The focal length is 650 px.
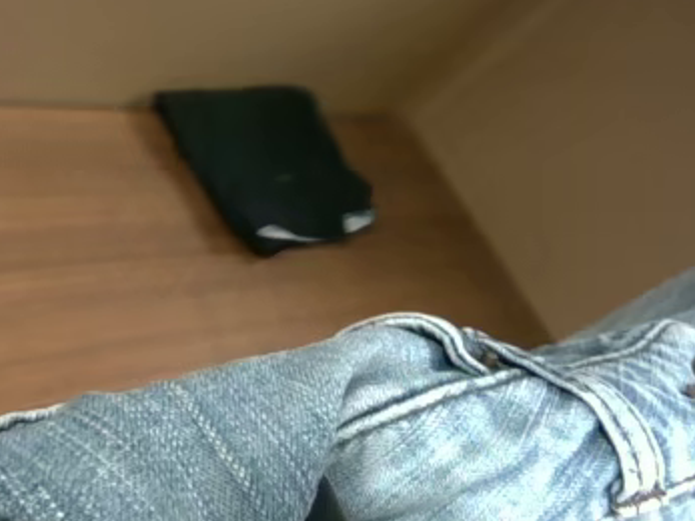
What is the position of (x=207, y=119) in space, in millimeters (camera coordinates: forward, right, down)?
(814, -179, -180)

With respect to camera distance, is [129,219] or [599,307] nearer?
[129,219]

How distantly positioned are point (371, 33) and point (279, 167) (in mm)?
246

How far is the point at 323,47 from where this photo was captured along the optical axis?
0.91 m

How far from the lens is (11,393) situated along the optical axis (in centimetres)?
53.2

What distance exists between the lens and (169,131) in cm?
83.9

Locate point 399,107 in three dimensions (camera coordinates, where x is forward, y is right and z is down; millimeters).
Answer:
(1159, 84, -264)

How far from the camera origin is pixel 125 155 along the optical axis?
77.1cm

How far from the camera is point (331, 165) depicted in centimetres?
91.8

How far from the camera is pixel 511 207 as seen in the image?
3.524 ft

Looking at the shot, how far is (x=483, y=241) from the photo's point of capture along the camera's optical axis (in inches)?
43.61

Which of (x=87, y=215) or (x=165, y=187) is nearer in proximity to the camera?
(x=87, y=215)

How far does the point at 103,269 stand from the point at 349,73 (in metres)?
0.51

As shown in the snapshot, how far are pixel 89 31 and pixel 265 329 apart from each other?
384 millimetres

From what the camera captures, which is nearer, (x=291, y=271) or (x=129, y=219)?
(x=129, y=219)

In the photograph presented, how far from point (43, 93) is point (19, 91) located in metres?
0.03

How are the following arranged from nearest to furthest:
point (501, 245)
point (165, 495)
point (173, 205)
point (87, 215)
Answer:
point (165, 495) → point (87, 215) → point (173, 205) → point (501, 245)

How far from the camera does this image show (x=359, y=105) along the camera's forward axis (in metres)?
1.09

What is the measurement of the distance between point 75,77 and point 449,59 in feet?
1.98

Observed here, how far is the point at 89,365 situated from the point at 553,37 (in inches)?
31.12

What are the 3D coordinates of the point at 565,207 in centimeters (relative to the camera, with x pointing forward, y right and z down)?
(101.6, 31.4, -7.7)

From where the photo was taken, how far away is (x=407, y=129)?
1.18 m

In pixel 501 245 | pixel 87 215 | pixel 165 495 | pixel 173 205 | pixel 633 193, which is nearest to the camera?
pixel 165 495
